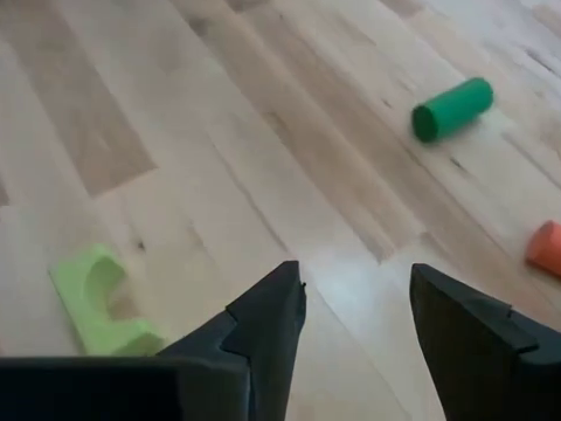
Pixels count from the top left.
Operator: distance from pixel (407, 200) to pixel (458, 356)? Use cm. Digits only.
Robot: 20.6
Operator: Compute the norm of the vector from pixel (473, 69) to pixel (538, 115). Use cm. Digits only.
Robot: 6.9
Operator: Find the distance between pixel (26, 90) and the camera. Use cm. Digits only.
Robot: 31.0
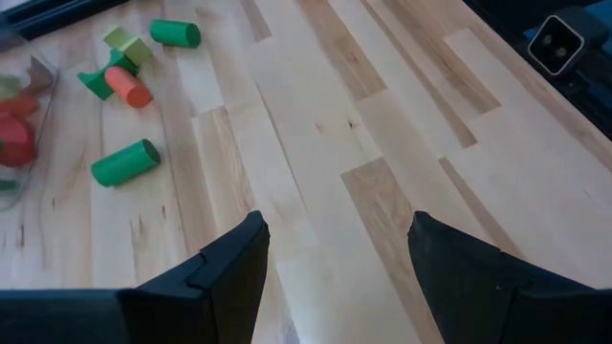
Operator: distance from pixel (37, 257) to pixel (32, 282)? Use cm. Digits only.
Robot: 2.5
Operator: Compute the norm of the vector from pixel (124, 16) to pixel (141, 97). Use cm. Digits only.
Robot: 20.4
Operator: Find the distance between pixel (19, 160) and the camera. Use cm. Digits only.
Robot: 37.0
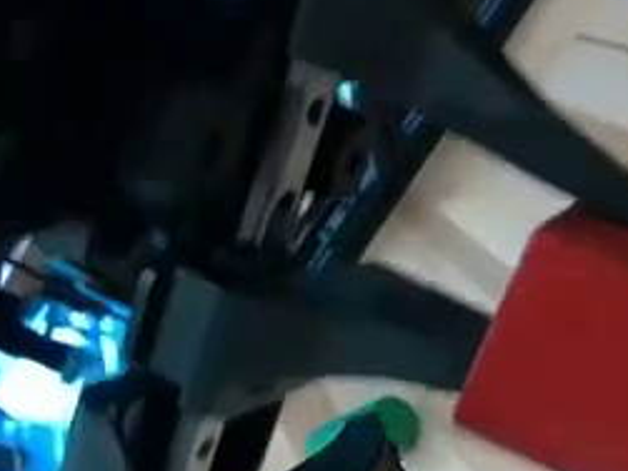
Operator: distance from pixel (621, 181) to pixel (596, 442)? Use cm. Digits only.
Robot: 5.3
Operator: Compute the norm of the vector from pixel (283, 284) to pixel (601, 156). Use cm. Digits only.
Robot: 6.6
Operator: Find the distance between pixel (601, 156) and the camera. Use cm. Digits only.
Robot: 13.5
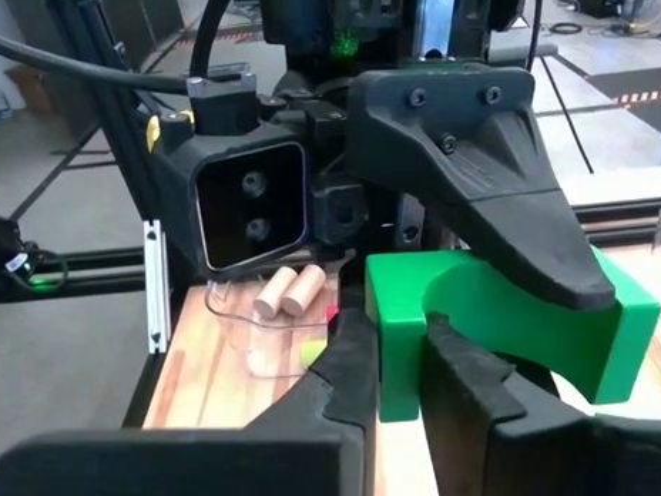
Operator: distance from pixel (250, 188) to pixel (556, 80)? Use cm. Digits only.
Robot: 359.5
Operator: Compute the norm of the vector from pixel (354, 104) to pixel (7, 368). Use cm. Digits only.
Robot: 189.2
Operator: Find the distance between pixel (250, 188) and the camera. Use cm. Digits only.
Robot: 15.5
